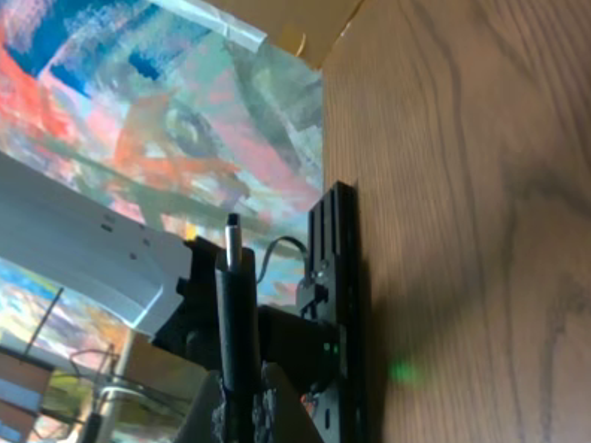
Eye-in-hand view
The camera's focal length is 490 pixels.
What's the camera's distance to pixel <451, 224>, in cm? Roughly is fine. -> Estimated at 37 centimetres.
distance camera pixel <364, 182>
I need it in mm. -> 522 millimetres from the camera.
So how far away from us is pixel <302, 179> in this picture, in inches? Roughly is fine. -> About 41 inches.
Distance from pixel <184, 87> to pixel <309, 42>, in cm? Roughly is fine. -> Roughly 24 centimetres in a straight line.
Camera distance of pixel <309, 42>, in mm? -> Pixel <309, 42> sits about 806 millimetres away.
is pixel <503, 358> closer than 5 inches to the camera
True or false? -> false
